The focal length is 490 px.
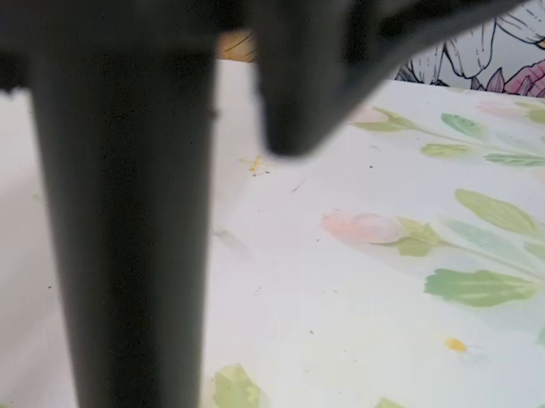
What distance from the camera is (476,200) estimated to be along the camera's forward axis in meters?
0.345

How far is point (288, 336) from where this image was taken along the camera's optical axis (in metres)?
0.207

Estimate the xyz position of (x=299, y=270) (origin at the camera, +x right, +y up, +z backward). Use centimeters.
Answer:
(1.1, -3.1, -25.1)

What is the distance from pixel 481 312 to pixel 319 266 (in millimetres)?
71

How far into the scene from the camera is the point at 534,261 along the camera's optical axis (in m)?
0.289

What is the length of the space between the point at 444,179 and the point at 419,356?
0.178 metres

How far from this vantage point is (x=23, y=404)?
0.151 metres

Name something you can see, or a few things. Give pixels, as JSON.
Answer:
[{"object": "plain pole", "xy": [129, 307]}]

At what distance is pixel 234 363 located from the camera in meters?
0.188

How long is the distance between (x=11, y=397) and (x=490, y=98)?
49.9 centimetres

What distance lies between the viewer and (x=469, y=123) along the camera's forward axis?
0.467 metres

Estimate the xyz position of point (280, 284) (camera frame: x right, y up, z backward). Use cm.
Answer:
(0.2, -3.6, -23.8)

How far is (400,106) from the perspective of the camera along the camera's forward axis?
49.2cm

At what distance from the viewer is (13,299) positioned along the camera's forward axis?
196mm
